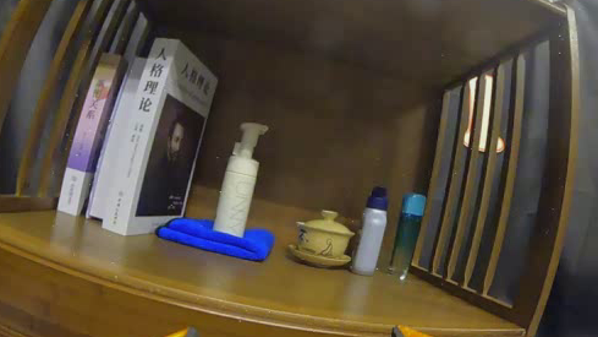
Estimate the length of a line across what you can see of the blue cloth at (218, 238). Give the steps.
Real size ≈ 14.3 cm
Edges: (158, 229), (272, 247)
Apparent size = √((272 − 158)² + (247 − 229)²) = 115 px
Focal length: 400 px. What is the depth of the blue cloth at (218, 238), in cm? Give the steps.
Depth = focal length × real size ÷ apparent size = 400 × 14.3 ÷ 115 = 49.7 cm
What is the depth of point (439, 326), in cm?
30.5
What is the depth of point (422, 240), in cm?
60.1
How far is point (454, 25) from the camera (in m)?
0.458
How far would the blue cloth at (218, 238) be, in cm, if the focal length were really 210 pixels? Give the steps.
Depth = focal length × real size ÷ apparent size = 210 × 14.3 ÷ 115 = 26.1 cm
